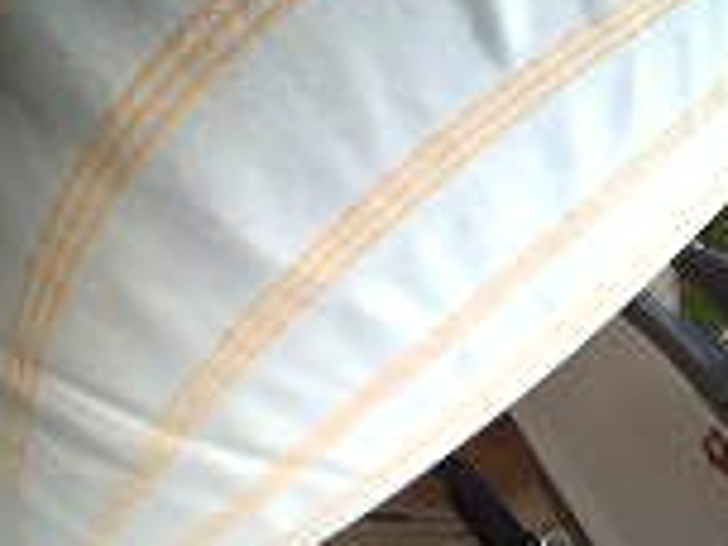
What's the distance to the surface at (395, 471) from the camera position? around 20.9 centimetres
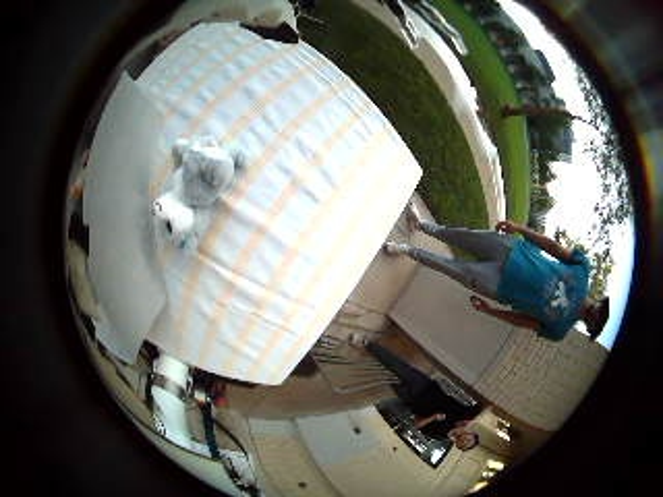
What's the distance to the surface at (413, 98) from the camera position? around 115.0 centimetres
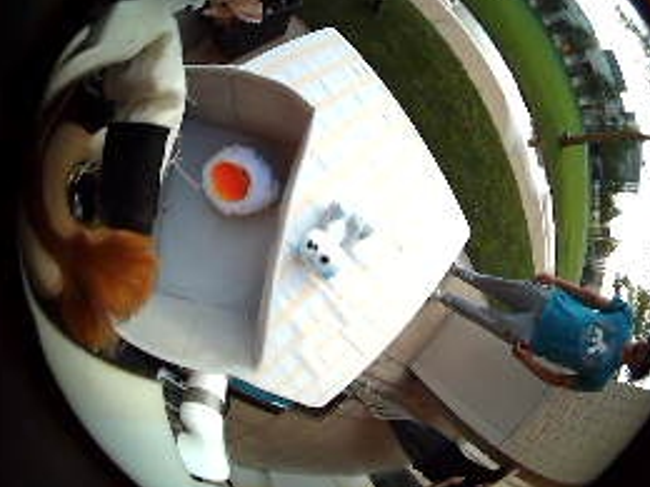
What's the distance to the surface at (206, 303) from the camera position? around 32.3 centimetres
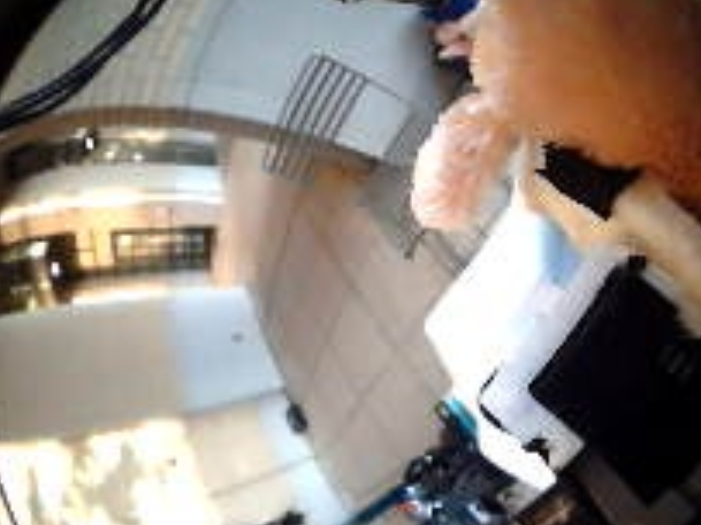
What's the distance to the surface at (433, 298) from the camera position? around 135.1 centimetres
